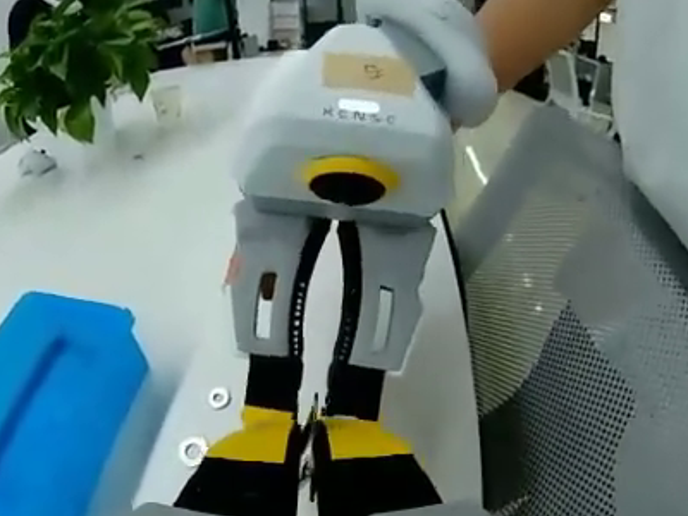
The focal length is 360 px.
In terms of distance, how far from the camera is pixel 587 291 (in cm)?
22.5

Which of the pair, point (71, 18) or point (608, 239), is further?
point (71, 18)

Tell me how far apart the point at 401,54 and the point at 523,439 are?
0.260 metres

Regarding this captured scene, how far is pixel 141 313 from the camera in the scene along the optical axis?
275 millimetres

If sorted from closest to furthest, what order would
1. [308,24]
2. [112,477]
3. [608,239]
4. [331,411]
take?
1. [331,411]
2. [112,477]
3. [608,239]
4. [308,24]

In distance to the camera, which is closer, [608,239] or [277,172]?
[277,172]

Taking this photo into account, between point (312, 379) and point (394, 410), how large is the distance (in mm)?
59

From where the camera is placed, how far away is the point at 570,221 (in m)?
0.251

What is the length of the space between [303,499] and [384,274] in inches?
5.30

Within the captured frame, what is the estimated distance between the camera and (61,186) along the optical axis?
0.485 metres

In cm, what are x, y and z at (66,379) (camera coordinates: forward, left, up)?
(20.9, 21.2, -9.6)

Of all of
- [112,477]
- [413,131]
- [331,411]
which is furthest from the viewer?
[112,477]

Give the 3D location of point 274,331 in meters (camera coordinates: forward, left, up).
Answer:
(0.143, 0.028, -0.030)

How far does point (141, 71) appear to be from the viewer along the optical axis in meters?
0.500

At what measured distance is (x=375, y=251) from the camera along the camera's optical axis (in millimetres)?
148

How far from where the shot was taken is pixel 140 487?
0.161 meters

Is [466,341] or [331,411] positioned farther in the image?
[466,341]

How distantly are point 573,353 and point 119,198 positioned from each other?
54.9 cm

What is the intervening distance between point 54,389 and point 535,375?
0.375 m

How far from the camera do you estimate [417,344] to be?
10.24 inches

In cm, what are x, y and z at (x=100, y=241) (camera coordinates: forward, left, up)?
(35.6, 28.3, 1.9)

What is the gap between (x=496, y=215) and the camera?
32.3cm

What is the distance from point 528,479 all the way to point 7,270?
57.1 cm
